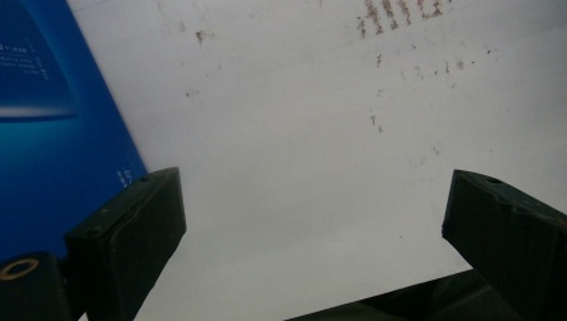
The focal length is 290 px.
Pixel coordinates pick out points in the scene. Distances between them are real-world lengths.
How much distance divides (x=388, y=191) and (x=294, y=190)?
7.9 cm

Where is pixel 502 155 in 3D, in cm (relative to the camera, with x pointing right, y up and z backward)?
(18.1, 0.4, -23.9)

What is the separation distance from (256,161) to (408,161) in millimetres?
125

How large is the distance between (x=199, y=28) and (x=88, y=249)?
0.189 m

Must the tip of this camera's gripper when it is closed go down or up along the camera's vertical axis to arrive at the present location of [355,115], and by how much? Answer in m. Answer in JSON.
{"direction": "up", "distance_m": 0.043}

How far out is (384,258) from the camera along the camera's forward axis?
26.1cm

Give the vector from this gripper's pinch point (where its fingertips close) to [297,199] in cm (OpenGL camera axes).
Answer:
(0.2, -2.5, -13.1)

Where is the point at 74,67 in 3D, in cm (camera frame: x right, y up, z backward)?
(-13.5, 6.0, -18.5)

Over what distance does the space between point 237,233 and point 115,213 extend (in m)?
0.188

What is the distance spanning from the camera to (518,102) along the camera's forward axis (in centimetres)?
22.8

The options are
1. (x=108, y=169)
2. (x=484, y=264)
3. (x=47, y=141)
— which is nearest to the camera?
(x=484, y=264)

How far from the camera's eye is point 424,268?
10.44 inches

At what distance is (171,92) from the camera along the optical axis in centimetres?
22.0

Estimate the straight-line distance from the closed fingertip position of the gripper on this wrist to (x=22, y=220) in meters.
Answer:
0.121

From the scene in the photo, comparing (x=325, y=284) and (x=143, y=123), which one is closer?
(x=143, y=123)

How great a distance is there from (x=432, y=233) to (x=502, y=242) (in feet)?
0.665

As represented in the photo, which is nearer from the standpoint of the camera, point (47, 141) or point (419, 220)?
point (47, 141)

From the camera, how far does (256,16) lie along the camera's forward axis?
0.681ft

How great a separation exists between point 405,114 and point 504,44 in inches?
3.44

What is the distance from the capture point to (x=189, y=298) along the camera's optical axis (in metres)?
0.267

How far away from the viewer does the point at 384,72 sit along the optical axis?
0.220m

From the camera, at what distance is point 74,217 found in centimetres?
14.8

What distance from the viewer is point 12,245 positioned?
114 mm

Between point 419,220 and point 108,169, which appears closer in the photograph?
point 108,169

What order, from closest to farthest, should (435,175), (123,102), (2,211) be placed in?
(2,211), (123,102), (435,175)

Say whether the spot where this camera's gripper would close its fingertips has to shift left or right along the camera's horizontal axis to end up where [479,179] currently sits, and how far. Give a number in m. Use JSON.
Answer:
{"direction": "right", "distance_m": 0.048}

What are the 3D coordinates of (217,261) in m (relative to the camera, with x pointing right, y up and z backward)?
(-0.059, -0.089, -0.258)
